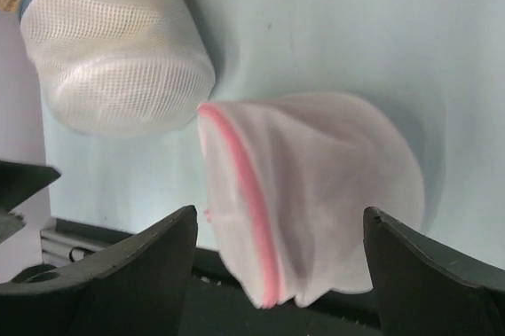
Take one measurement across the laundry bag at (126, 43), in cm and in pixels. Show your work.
Physical span: about 15.8 cm
Opposite edges: (38, 73), (192, 21)
Span in pixels = sqrt((192 - 38)^2 + (73 - 21)^2) = 163 px
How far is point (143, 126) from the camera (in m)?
0.370
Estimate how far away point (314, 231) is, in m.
0.211
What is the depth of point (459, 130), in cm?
25.9
